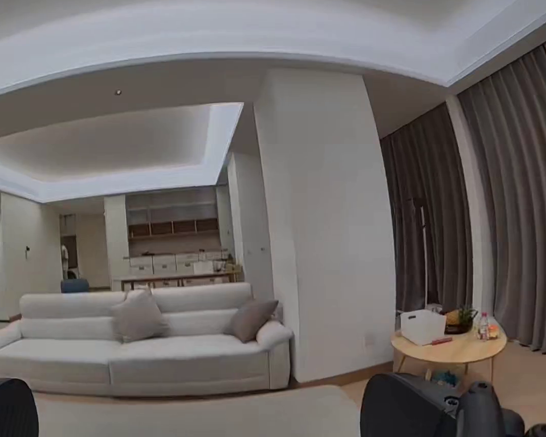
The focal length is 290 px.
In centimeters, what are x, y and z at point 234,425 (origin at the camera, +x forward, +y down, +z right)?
(83.3, 70.7, -9.2)

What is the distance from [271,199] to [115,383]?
1.827 m

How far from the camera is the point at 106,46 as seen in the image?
153.5 cm

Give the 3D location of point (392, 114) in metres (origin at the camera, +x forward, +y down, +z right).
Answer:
(3.115, -1.173, 1.413)

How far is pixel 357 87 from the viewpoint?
7.136 feet

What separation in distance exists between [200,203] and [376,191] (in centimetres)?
401.5

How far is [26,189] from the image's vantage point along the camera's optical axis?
3885 mm

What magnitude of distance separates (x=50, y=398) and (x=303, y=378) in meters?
1.925

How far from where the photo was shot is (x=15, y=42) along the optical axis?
4.132 feet

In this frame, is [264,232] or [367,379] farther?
[264,232]

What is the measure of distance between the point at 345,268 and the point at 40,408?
1926mm

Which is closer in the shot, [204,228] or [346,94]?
[346,94]

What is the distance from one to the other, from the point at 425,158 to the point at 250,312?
2690mm

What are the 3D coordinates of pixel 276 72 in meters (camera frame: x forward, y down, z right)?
(1.996, -1.061, 0.077)

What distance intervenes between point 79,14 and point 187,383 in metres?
2.674

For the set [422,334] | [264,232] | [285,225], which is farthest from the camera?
[264,232]

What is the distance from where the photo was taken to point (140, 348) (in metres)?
1.873

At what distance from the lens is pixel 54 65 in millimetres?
1429

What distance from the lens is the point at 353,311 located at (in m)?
1.974

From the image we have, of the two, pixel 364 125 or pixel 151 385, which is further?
pixel 364 125

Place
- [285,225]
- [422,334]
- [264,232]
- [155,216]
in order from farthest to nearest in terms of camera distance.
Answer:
[155,216], [264,232], [285,225], [422,334]

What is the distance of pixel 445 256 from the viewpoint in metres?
2.999

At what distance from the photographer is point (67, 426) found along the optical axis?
0.662 meters
